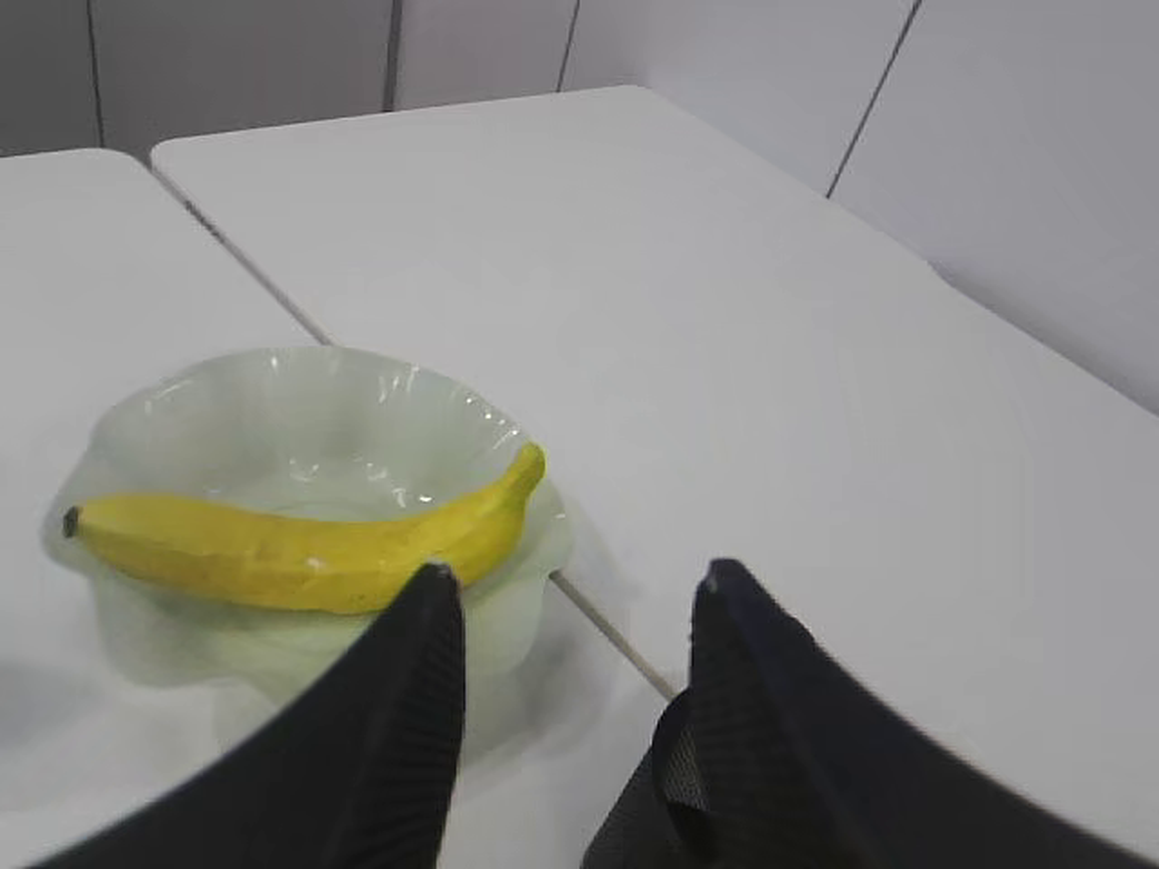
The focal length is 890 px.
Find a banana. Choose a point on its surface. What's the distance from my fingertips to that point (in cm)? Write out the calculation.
Where the fingertips would meet: pixel (574, 585), depth: about 12.1 cm
Banana: pixel (290, 545), depth: about 39.6 cm
Ahead = object depth - fingertip depth = 39.6 - 12.1 = 27.5 cm
Right of the fingertips: about -12.9 cm
Down from the fingertips: about 4.0 cm
Straight-line distance = sqrt(ahead^2 + right^2 + down^2) = sqrt(27.5^2 + (-12.9)^2 + 4.0^2) = 30.6 cm
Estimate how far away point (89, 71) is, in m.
1.193
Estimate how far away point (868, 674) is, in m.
0.476
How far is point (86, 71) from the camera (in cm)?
119.0
